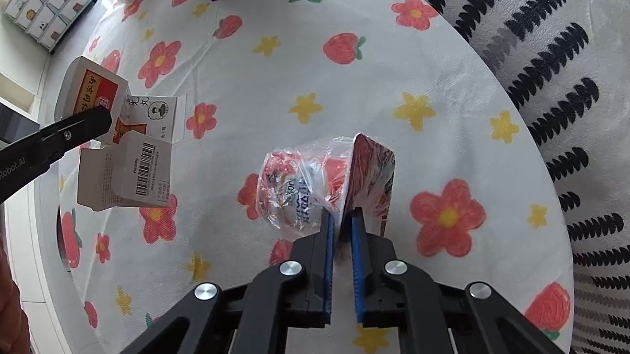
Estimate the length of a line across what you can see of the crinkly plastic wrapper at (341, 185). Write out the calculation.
True size ≈ 7.3 cm
Opposite edges: (257, 192), (392, 182)
Size in the image = √((392 - 257)² + (192 - 182)²) = 135 px
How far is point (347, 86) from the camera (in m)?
0.212
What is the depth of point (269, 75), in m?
0.226
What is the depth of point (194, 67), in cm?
24.4
